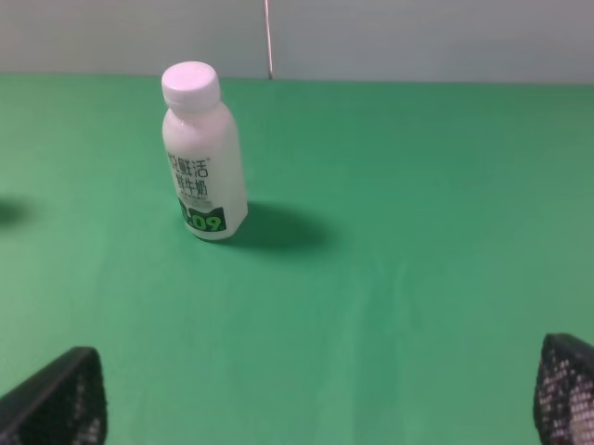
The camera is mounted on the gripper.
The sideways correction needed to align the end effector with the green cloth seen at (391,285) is 8 cm to the right.
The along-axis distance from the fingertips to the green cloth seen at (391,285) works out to 31 cm.
